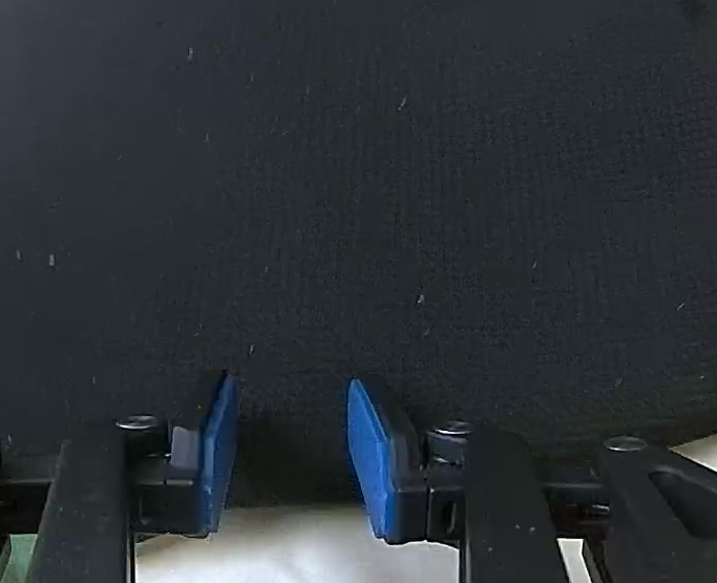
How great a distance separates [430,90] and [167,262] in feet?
0.272

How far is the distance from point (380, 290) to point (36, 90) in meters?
0.133

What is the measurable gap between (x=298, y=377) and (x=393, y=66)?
0.091m

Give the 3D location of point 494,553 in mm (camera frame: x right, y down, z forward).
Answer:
(13, 25, 70)

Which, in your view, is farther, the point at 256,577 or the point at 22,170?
the point at 22,170

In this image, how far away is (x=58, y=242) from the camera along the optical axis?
203 mm

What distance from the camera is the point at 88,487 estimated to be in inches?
3.07

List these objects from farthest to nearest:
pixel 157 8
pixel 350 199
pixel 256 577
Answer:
1. pixel 157 8
2. pixel 350 199
3. pixel 256 577

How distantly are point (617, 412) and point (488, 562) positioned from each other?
106mm

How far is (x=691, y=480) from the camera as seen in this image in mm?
80

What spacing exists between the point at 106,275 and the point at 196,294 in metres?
0.027

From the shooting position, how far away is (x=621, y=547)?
0.071 m

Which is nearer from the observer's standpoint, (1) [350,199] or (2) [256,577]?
(2) [256,577]

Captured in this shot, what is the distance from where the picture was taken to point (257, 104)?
0.213 m

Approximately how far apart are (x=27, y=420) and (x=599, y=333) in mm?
136

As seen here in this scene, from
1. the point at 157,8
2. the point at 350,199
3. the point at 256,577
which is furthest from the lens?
the point at 157,8

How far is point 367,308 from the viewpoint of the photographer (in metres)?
0.182

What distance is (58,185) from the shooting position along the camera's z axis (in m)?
0.212

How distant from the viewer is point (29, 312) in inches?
7.66

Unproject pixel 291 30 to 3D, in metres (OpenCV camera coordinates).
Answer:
(-0.019, -0.076, 0.221)

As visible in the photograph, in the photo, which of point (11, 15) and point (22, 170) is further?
point (11, 15)

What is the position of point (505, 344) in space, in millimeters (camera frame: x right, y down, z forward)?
(33, 12, 175)

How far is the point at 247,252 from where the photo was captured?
0.632ft
